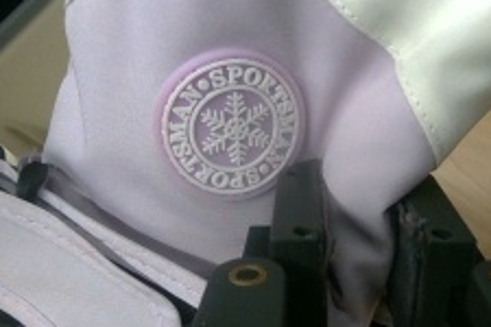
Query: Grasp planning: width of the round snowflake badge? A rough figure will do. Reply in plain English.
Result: Best guess: 2 cm.
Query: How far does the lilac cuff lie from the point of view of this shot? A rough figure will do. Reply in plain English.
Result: It's about 9 cm away.
